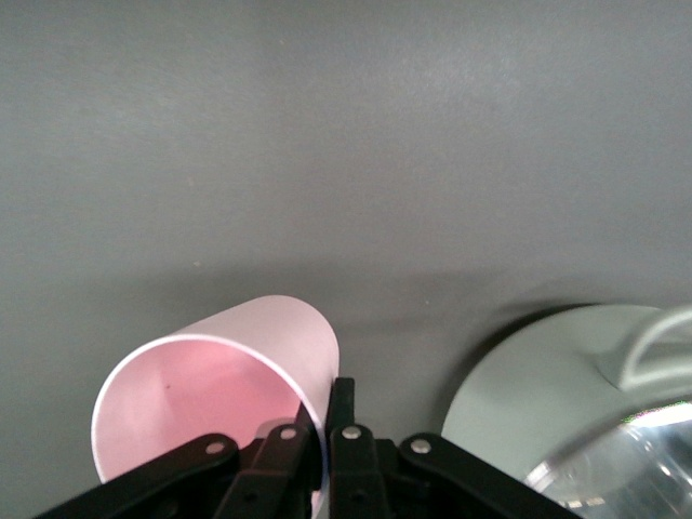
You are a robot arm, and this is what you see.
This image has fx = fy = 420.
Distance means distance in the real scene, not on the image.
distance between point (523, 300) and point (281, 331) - 230 millimetres
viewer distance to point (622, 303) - 322 millimetres
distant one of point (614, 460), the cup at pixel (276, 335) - Point (614, 460)
